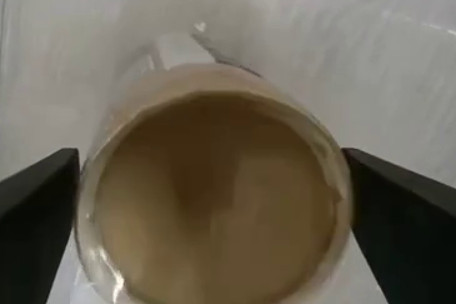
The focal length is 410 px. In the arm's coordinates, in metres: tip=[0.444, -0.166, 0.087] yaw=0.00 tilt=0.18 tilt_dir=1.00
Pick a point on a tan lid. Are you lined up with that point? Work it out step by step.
Tan lid: pixel (210, 193)
Where the gripper would land: (210, 164)
Offset right in the image ≈ -0.003 m
Offset up in the image ≈ 0.000 m
Image right, in the arm's axes = (cos(yaw), sin(yaw)) = (cos(0.00), sin(0.00)) = (1.000, 0.000)
Image up, in the arm's axes = (-sin(yaw), cos(yaw)) = (0.000, 1.000)
Move = offset right · image right + offset up · image up = -0.003 · (1.000, 0.000) + 0.000 · (0.000, 1.000) = (-0.003, 0.000) m
New position = tip + move = (0.444, -0.166) + (-0.003, 0.000) = (0.441, -0.166) m
Length of the move = √((-0.003)² + 0.000²) = 0.003 m
Lined up (within 0.02 m)? 0.003 < 0.02, so yes
